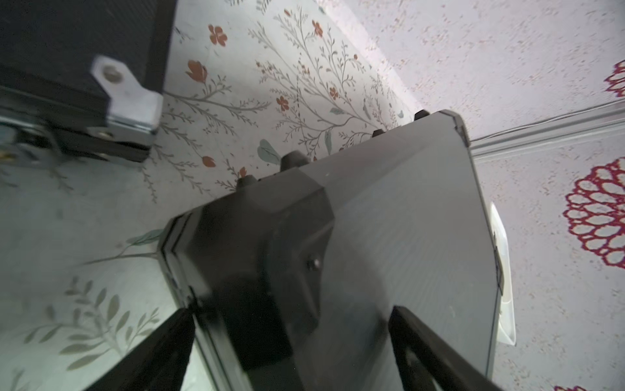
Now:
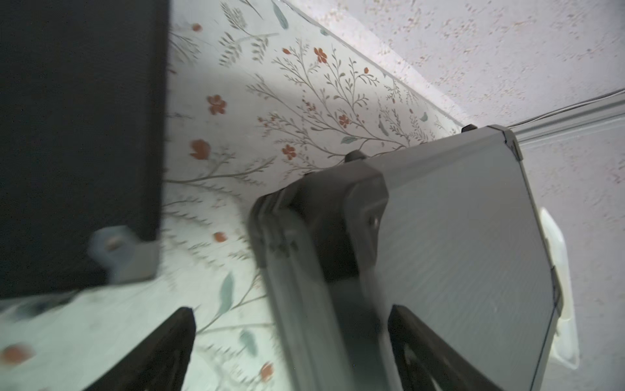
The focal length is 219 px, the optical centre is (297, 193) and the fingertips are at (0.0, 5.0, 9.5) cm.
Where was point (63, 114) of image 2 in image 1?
out of view
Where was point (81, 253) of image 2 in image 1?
[79, 73]
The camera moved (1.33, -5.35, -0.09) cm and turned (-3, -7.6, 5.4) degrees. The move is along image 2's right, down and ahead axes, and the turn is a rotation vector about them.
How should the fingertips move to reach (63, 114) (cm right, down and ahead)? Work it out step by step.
In image 1: out of view, so can't triangulate
Depth by eye ≈ 8.5 cm
Right of the camera ≈ -9.1 cm
Down from the camera ≈ -2.9 cm
From the fingertips = (right, down, depth) − fingertips = (-9.1, -2.9, 8.5) − (0.0, 5.0, 9.5) = (-9.1, -7.9, -1.0) cm
Would the fingertips close on that exact spot? no
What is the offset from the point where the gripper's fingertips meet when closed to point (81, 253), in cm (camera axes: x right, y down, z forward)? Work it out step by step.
In image 1: (79, 73)
Lens distortion: small
With the camera's turn undone = (79, 73) rotated by (3, 7.6, -5.4) degrees = (116, 91)
Shift in y = 91 − 253 = -162 px
Pixels from centre = 91 − 193 = -102 px
Depth = (focal length × move down − pixels from centre × move ahead) / shift = (219 × (-5.35) − (-102) × (-0.09)) / (-162) = (-1171.65 − 9.18) / (-162) = -1180.83 / (-162) = 7.3 cm
Right of the camera = (x − centre x) × depth / focal length = (81 − 297) × 7.3 / 219 = -7.2 cm
Down from the camera = (y − centre y) × depth / focal length = (253 − 193) × 7.3 / 219 = 2.0 cm
From the fingertips = (right, down, depth) − fingertips = (-7.2, 2.0, 7.3) − (0.0, 5.0, 9.5) = (-7.2, -3.0, -2.2) cm
Would the fingertips close on that exact spot? no
